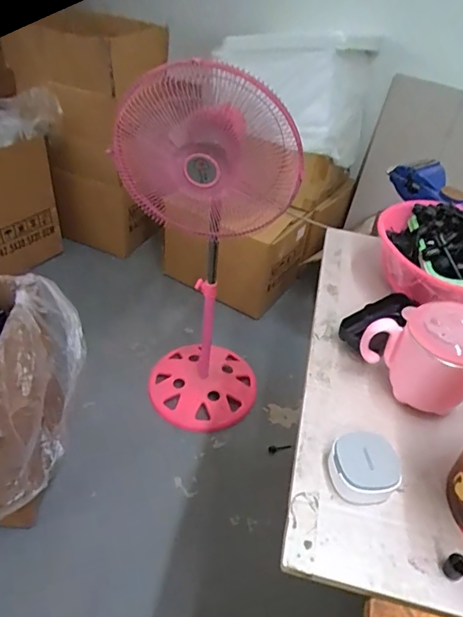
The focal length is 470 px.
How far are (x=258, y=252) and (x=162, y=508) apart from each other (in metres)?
0.74

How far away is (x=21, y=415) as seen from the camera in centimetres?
85.3

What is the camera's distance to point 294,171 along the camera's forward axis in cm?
81.3

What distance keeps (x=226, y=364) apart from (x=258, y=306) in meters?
0.30

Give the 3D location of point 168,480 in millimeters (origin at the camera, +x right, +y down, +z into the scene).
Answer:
(-155, 425, 1166)

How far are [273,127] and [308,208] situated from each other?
522 millimetres

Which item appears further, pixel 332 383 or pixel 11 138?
pixel 11 138

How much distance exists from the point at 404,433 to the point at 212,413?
2.866 feet

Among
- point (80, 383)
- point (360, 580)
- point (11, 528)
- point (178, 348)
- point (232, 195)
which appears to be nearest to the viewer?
point (360, 580)

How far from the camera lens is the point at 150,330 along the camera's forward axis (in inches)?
60.44

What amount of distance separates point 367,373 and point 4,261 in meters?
1.66

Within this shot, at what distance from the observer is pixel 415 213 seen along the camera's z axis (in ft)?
2.00

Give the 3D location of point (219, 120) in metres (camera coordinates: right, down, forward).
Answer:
(-0.023, -0.349, 0.879)

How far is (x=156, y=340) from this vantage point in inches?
59.13

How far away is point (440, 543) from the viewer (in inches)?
14.61

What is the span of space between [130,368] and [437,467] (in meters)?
1.07

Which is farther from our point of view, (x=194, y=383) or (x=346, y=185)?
(x=346, y=185)

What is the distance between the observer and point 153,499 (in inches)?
44.95

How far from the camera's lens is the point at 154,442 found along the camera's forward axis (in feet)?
4.03

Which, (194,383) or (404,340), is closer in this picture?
(404,340)

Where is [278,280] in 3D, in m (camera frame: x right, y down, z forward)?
(0.153, -0.091, 1.549)

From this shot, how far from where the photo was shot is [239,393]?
1308 millimetres

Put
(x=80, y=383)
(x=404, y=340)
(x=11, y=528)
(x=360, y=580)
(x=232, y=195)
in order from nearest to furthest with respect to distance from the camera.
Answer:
(x=360, y=580)
(x=404, y=340)
(x=232, y=195)
(x=11, y=528)
(x=80, y=383)
